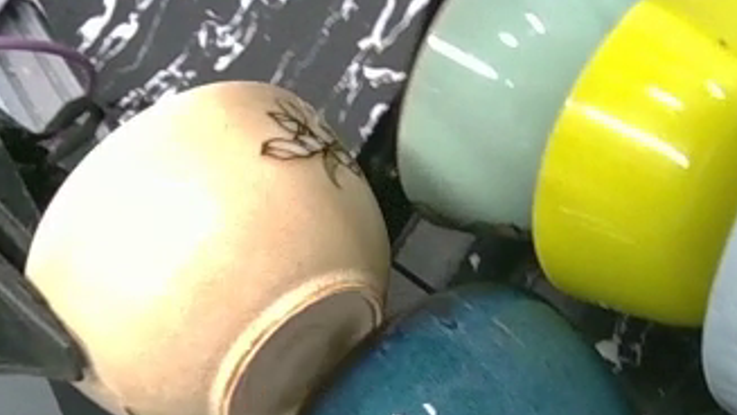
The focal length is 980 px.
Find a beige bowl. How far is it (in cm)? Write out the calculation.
Location: (210, 258)
Opposite edges: (94, 397), (328, 129)
Size in the image = sqrt((328 - 94)^2 + (397 - 129)^2) = 356 px
Real size ≈ 10.2 cm
Distance = focal length * real size / size in the image = 980 * 10.2 / 356 = 28.1 cm
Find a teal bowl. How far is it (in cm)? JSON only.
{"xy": [521, 25], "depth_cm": 29.2}
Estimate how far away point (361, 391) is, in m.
0.272
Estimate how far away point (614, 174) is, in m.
0.263
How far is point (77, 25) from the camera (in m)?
0.712
